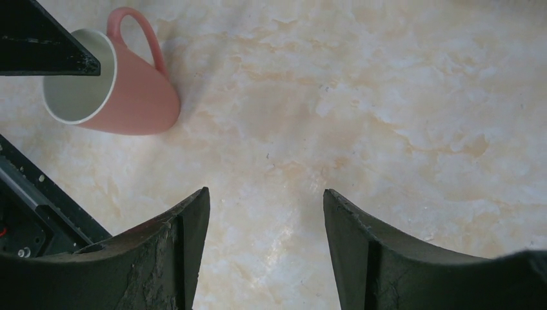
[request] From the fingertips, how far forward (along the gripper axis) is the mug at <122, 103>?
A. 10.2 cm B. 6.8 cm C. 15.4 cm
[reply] A
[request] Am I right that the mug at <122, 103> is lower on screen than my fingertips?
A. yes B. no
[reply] B
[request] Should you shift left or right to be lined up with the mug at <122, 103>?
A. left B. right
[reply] A
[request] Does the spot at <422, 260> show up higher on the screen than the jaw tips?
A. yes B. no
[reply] B
